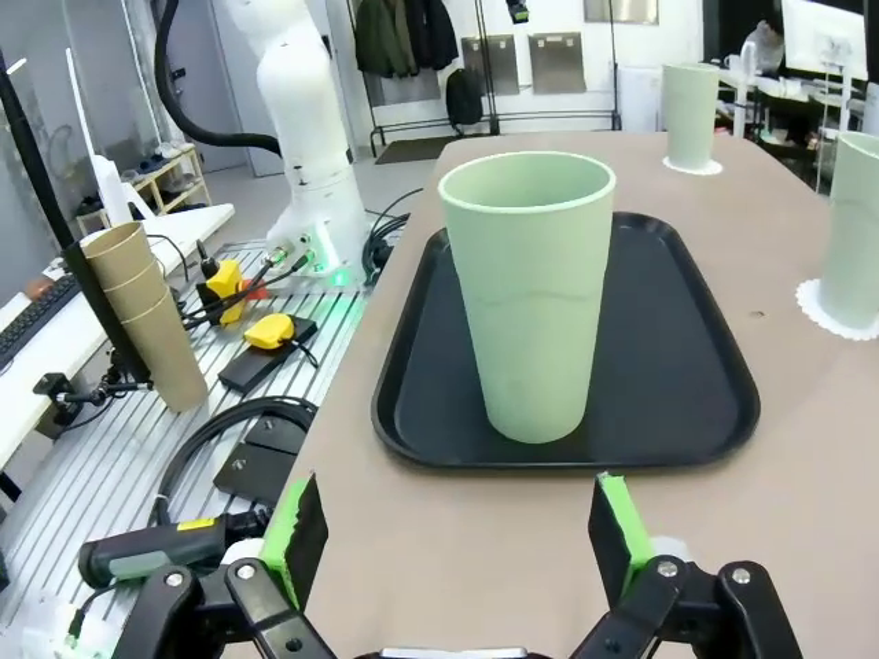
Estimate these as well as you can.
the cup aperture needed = 7.5 cm
